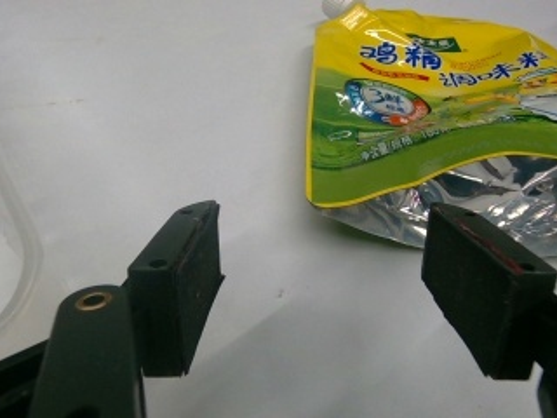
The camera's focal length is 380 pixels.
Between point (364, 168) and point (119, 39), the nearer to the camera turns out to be point (364, 168).
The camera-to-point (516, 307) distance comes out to 0.066 m.
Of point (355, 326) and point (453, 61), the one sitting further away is point (453, 61).
